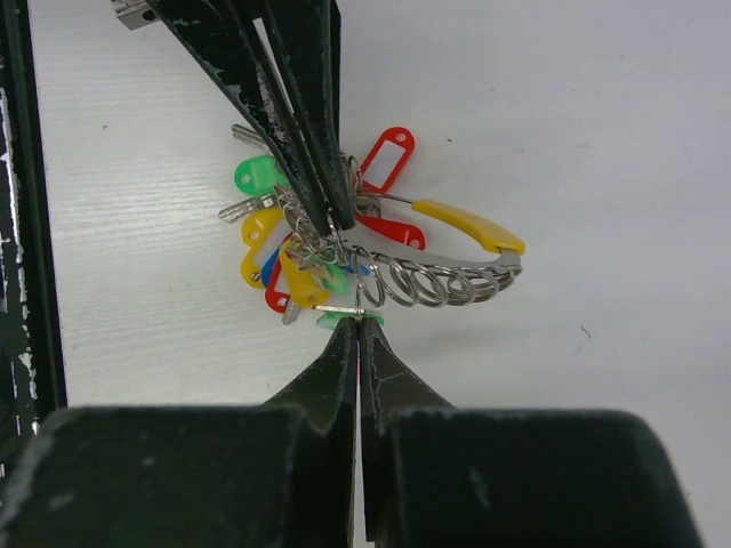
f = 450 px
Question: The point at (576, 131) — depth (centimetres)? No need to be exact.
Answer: Approx. 29cm.

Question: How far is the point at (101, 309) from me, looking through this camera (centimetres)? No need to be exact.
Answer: Approx. 24cm.

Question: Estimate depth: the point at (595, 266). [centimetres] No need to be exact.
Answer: Approx. 29cm.

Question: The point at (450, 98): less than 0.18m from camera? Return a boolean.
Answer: False

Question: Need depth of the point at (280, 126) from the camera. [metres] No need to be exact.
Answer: Approx. 0.12m.

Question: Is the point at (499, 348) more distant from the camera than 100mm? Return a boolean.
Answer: True

